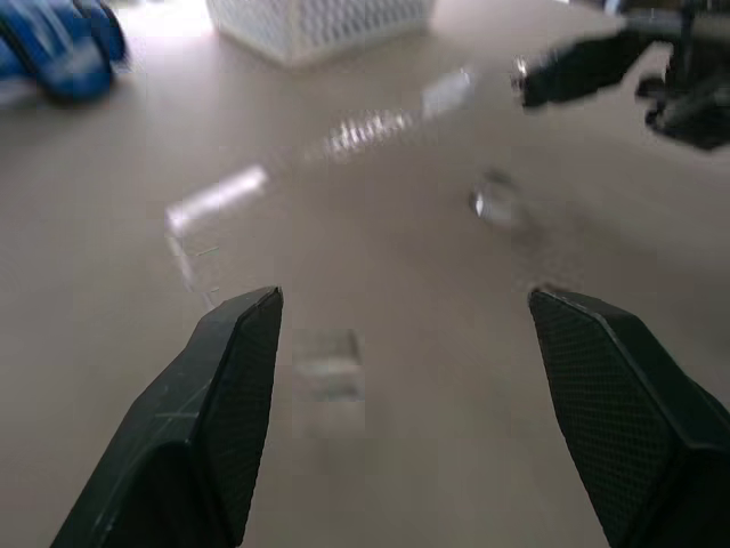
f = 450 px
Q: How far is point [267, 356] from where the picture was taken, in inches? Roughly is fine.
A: 3 inches
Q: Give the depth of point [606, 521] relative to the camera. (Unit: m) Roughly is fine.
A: 0.07 meters
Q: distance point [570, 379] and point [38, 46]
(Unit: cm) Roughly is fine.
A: 42 centimeters
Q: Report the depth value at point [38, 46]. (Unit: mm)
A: 330 millimeters
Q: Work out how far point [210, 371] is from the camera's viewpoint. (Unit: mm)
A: 64 millimeters
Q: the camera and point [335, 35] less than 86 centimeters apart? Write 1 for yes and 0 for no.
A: 1
